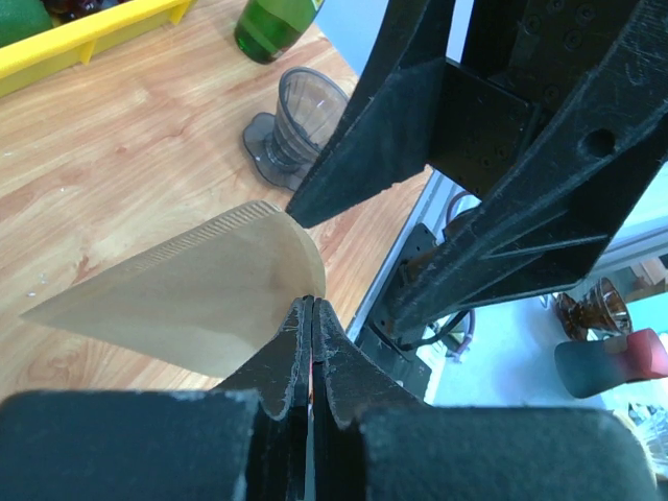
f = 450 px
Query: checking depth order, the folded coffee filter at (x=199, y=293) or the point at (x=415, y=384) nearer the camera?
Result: folded coffee filter at (x=199, y=293)
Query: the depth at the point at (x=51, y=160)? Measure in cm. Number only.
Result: 32.3
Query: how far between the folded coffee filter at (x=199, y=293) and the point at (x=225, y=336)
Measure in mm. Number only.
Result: 22
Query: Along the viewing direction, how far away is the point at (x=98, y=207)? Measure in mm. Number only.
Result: 334
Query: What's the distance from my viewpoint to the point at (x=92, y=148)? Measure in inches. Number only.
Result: 13.7
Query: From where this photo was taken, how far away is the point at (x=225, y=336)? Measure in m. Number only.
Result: 0.164
